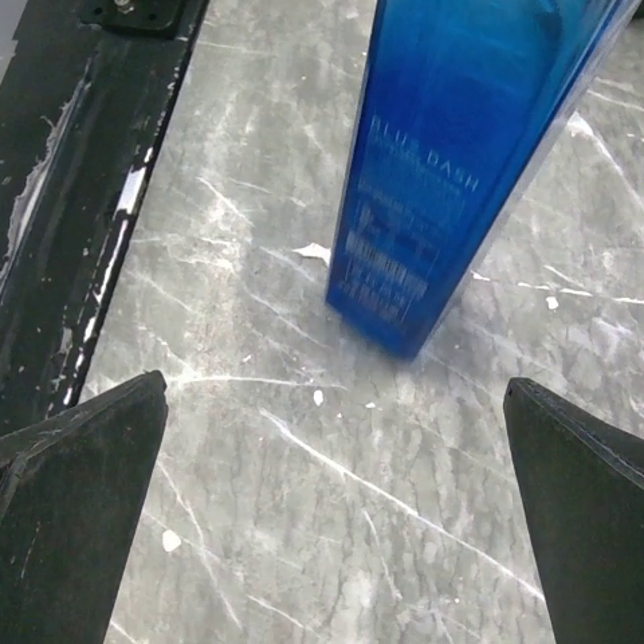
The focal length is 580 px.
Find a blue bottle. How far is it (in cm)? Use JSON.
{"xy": [479, 63], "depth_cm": 15.7}
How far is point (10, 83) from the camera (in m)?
0.39
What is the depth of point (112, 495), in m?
0.12
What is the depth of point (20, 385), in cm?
33.1
